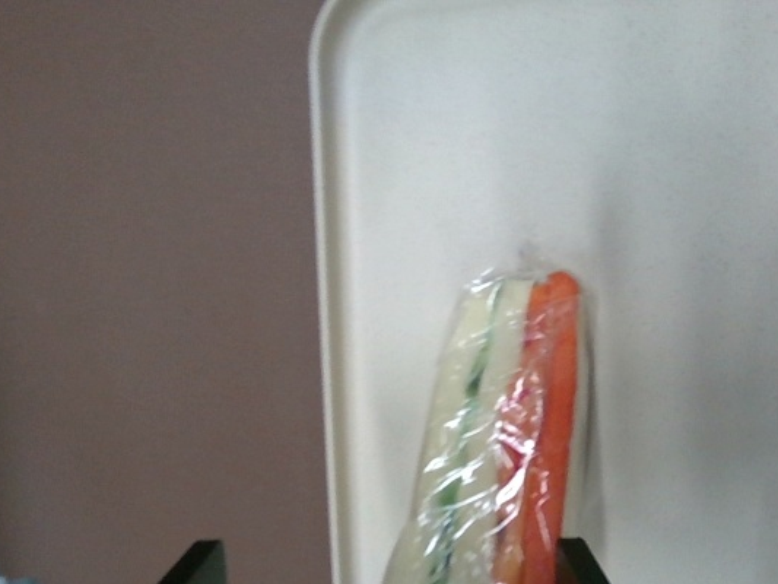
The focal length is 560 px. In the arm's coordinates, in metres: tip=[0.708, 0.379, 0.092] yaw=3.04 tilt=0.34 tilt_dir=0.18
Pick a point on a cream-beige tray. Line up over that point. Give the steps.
Cream-beige tray: pixel (688, 221)
Where the gripper would land: (417, 514)
Offset right in the picture ≈ 0.076 m
Offset up in the picture ≈ 0.085 m
Picture right, in the arm's axes = (cos(yaw), sin(yaw)) = (cos(3.04), sin(3.04)) = (-0.995, 0.101)
Picture up, in the arm's axes = (-sin(yaw), cos(yaw)) = (-0.101, -0.995)
Move = offset right * picture right + offset up * picture up = 0.076 * (-0.995, 0.101) + 0.085 * (-0.101, -0.995) = (-0.084, -0.077) m
Goal = tip + move = (0.708, 0.379) + (-0.084, -0.077) = (0.624, 0.302) m
Distance to move = sqrt((-0.084)^2 + (-0.077)^2) = 0.114 m
Lined up before the move (within 0.02 m)? 0.114 >= 0.02, so no
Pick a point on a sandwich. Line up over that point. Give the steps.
Sandwich: pixel (491, 483)
Where the gripper would land: (417, 514)
Offset right in the picture ≈ 0.021 m
Offset up in the picture ≈ 0.010 m
Picture right, in the arm's axes = (cos(yaw), sin(yaw)) = (cos(3.04), sin(3.04)) = (-0.995, 0.101)
Picture up, in the arm's axes = (-sin(yaw), cos(yaw)) = (-0.101, -0.995)
Move = offset right * picture right + offset up * picture up = 0.021 * (-0.995, 0.101) + 0.010 * (-0.101, -0.995) = (-0.022, -0.008) m
Goal = tip + move = (0.708, 0.379) + (-0.022, -0.008) = (0.686, 0.371) m
Distance to move = sqrt((-0.022)^2 + (-0.008)^2) = 0.023 m
Lined up before the move (within 0.02 m)? 0.023 >= 0.02, so no
